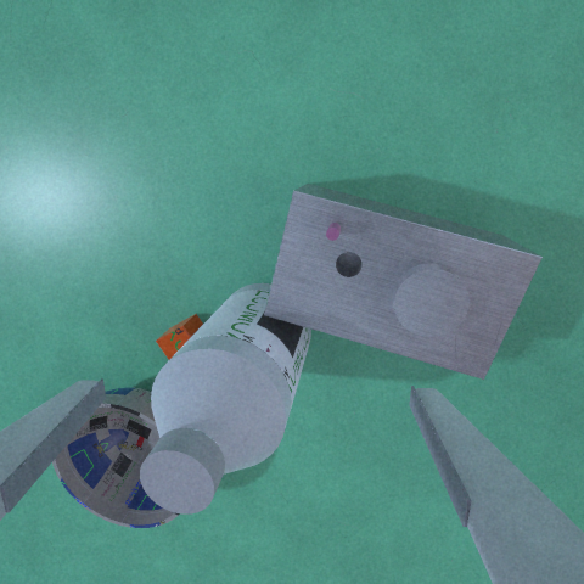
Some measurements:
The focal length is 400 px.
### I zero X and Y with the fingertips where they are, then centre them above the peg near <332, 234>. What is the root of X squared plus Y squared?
3 cm

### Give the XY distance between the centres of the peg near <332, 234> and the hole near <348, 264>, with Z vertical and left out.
2 cm

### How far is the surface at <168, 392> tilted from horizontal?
54°

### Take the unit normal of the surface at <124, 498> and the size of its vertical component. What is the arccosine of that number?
76°

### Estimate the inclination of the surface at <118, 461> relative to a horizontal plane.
54°

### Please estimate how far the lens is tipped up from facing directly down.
21°

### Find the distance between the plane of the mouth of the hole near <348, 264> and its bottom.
2 cm

